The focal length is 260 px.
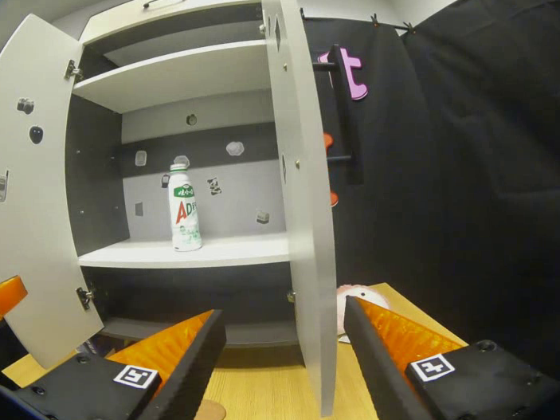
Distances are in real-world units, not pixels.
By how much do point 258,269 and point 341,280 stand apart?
0.404 meters

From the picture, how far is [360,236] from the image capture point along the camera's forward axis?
94.1 centimetres

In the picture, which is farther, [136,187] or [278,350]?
[136,187]

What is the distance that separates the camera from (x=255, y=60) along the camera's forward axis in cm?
45.8

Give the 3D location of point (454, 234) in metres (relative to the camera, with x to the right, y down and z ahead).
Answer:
(0.721, 0.124, 0.871)

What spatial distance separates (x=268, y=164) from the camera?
28.35 inches

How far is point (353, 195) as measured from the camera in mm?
917

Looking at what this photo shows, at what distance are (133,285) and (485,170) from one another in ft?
4.235

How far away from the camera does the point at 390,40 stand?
869 millimetres

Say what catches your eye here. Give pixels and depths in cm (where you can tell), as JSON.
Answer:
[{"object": "cabinet shelf", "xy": [211, 252]}, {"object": "bottle", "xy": [184, 207], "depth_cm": 52.3}]

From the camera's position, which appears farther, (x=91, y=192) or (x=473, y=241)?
(x=473, y=241)

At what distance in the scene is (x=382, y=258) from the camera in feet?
3.145

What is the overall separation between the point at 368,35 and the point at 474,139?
0.720 meters

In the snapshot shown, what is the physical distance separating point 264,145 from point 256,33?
14.70 inches

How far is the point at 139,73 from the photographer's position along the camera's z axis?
0.412m

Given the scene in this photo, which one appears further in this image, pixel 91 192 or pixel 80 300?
pixel 91 192

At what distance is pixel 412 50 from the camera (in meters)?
0.871

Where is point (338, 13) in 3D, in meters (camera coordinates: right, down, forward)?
(0.312, -1.138, 0.904)
